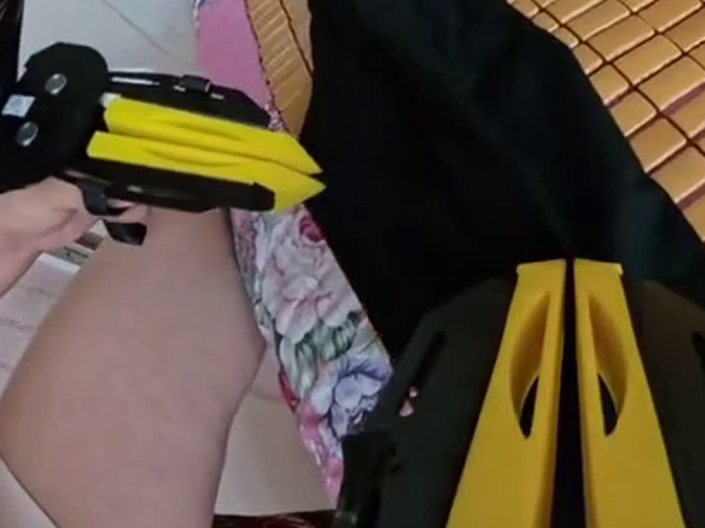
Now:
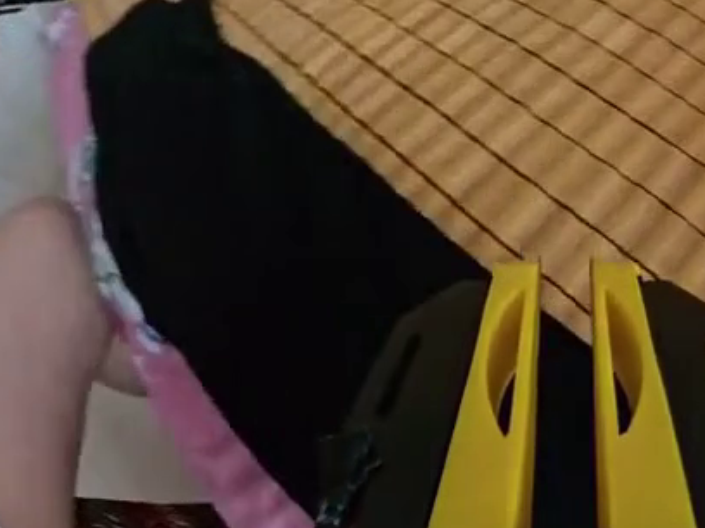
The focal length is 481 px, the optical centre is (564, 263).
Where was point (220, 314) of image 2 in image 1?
moved
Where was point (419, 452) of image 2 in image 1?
on the gripper
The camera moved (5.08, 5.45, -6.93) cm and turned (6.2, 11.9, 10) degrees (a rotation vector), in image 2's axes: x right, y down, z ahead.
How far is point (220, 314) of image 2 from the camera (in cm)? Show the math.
In image 1: it moved, so can't triangulate
Depth ≈ 23.2 cm
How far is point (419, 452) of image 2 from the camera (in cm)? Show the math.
In image 1: it moves with the camera, so can't triangulate
Depth ≈ 7.0 cm
